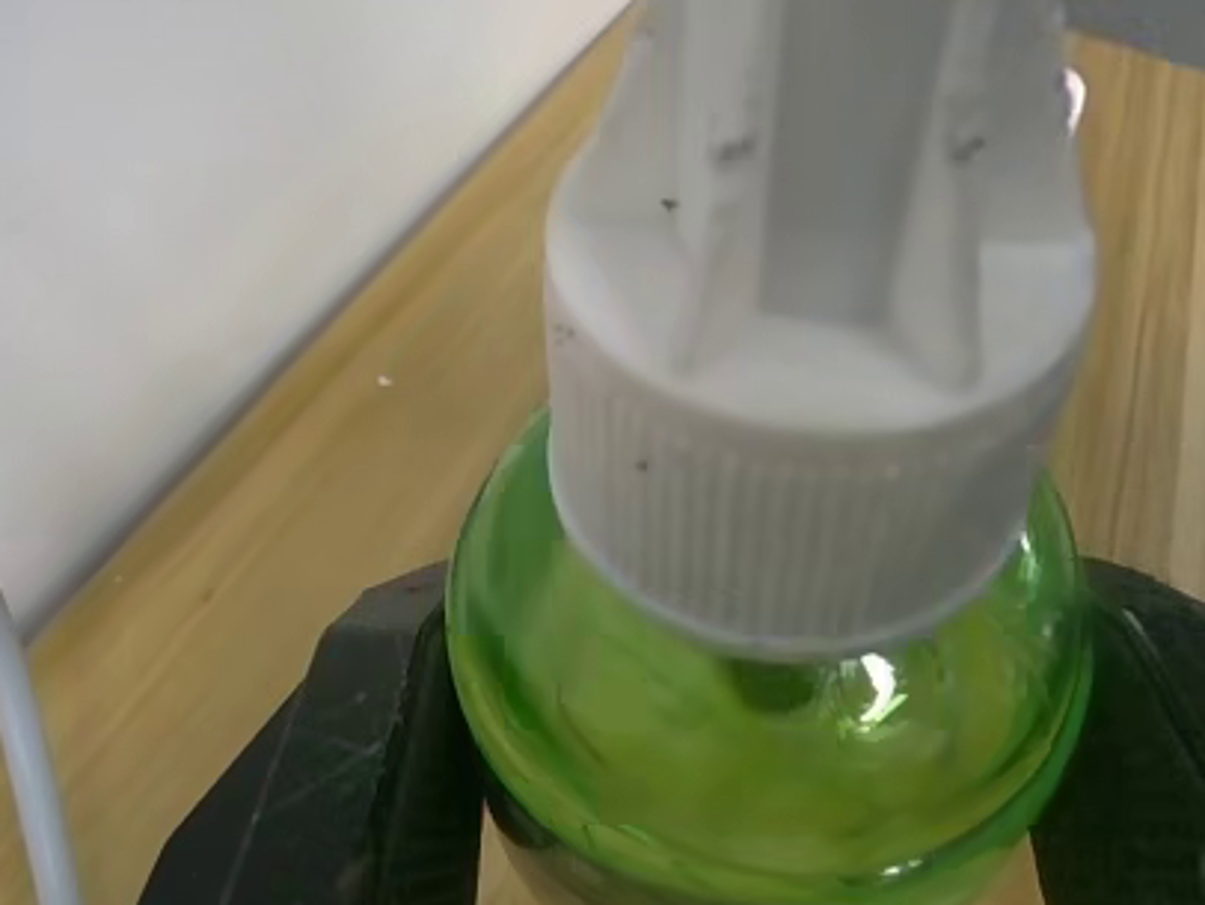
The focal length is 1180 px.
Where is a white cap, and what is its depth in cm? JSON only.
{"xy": [722, 396], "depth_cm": 5.4}
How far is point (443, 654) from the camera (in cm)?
7.5
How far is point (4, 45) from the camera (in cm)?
20.8
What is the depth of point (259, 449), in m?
0.30
